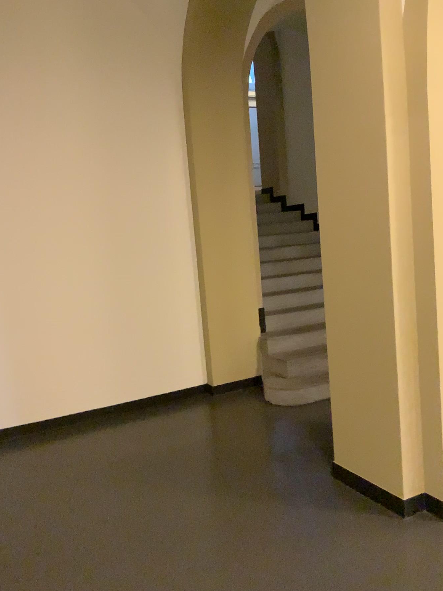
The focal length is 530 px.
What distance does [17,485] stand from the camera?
3.32m

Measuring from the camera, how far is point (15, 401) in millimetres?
4247

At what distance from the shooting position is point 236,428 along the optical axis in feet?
13.2

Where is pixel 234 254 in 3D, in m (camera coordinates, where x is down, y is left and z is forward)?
(-0.39, -0.12, 4.95)

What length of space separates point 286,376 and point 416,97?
274cm

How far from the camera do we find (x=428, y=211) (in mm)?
2459

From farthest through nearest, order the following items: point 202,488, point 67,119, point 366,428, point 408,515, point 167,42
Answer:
point 167,42, point 67,119, point 202,488, point 366,428, point 408,515

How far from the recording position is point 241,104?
4818 millimetres

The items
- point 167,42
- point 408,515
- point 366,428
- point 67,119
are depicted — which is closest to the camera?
point 408,515

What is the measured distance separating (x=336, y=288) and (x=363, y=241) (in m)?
0.35

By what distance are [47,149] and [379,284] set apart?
292 centimetres

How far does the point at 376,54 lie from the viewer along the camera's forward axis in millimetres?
2451

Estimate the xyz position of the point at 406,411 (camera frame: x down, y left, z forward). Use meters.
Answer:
(0.56, -0.90, 2.59)

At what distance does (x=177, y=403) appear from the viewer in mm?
4723

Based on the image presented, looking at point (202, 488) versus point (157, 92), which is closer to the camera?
point (202, 488)

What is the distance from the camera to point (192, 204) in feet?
15.7

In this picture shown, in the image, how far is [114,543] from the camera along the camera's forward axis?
260 cm

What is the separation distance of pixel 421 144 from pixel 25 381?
11.1 feet

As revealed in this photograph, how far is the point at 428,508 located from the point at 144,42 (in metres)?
4.08

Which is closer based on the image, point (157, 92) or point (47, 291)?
point (47, 291)

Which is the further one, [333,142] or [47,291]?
[47,291]

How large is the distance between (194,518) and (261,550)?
1.49 ft

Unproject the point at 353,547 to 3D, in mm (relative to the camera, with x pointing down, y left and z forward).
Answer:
(1144, -600, 2423)
